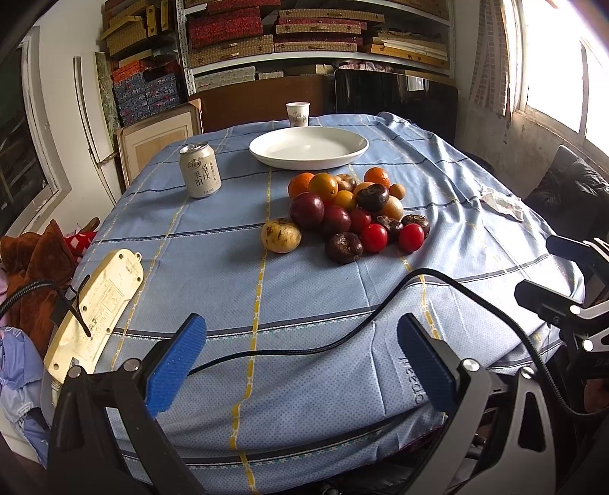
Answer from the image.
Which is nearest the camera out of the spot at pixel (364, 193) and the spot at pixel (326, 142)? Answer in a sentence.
Measured from the camera, the closer of the spot at pixel (364, 193) and the spot at pixel (326, 142) is the spot at pixel (364, 193).
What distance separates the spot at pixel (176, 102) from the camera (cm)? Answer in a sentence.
From the lens, the spot at pixel (176, 102) is about 118.8 centimeters away.
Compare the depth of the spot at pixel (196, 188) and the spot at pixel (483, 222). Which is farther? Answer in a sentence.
Of the spot at pixel (196, 188) and the spot at pixel (483, 222), the one with the larger depth is the spot at pixel (196, 188).
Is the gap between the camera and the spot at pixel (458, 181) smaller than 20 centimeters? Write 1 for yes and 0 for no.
0
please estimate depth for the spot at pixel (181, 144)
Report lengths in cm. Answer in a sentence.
In camera coordinates, the spot at pixel (181, 144) has a depth of 67.0 centimeters.
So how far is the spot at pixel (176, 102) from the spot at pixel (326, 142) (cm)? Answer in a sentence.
The distance separating the spot at pixel (176, 102) and the spot at pixel (326, 142) is roughly 134.1 centimeters.
